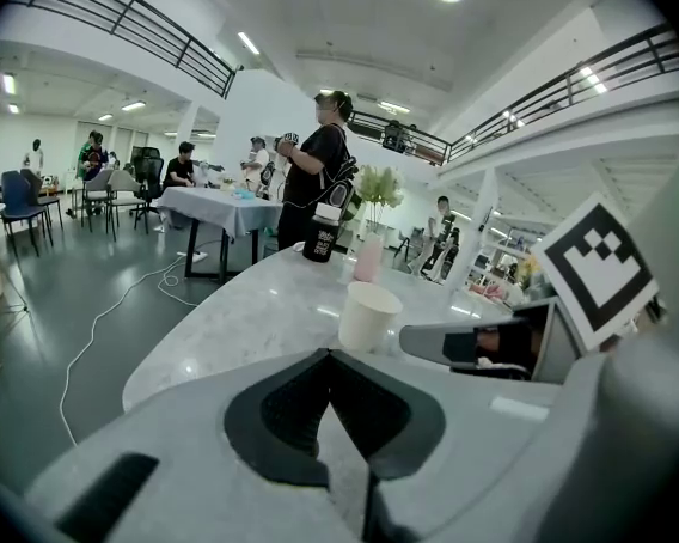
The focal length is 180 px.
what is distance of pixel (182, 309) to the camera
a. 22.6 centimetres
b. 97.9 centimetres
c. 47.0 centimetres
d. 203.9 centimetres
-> b
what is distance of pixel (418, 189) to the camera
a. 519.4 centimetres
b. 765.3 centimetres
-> a
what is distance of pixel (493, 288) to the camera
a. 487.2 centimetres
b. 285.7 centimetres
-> b
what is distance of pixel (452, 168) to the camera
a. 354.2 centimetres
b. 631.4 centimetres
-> a
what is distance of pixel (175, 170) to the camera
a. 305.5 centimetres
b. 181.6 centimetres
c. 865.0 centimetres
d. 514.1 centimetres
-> b
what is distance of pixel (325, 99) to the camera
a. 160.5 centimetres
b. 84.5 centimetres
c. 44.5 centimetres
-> b
